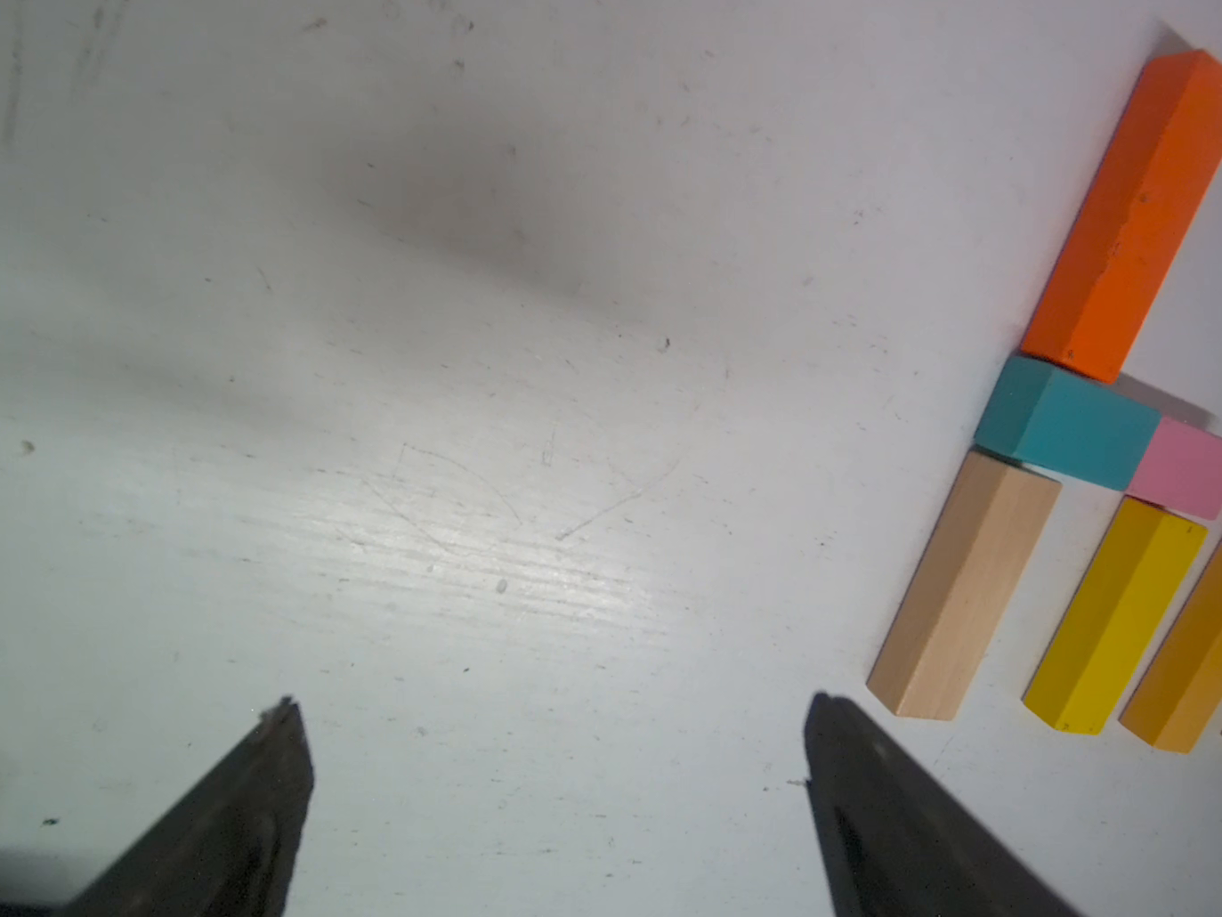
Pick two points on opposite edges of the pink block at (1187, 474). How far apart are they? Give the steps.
Actual size ~ 2.9 cm
Edges: (1173, 509), (1205, 431)
Size in pixels = sqrt((1205 - 1173)**2 + (509 - 431)**2) = 84 px
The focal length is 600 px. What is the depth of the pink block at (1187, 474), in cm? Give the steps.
Depth = focal length * actual size / size in pixels = 600 * 2.9 / 84 = 20.7 cm
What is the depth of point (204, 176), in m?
0.123
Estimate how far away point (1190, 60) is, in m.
0.168
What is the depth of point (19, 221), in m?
0.116
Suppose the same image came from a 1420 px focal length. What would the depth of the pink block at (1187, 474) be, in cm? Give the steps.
Depth = focal length * actual size / size in pixels = 1420 * 2.9 / 84 = 49.0 cm
